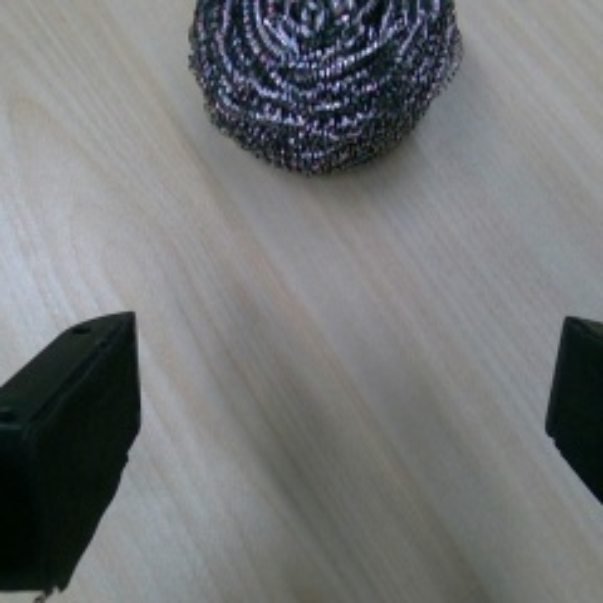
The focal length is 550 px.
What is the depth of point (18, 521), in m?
0.064
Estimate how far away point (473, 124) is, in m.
0.147
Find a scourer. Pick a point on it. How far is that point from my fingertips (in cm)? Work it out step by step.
Where the fingertips would meet: at (333, 333), depth ≈ 11.2 cm
Scourer: at (325, 76), depth ≈ 11.3 cm
Forward = object depth - fingertip depth = 11.3 - 11.2 = 0.1 cm
Right of the fingertips ≈ -0.2 cm
Down from the fingertips ≈ -5.3 cm
Straight-line distance = sqrt(forward^2 + right^2 + down^2) = sqrt(0.1^2 + (-0.2)^2 + (-5.3)^2) = 5.3 cm
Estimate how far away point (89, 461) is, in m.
0.076
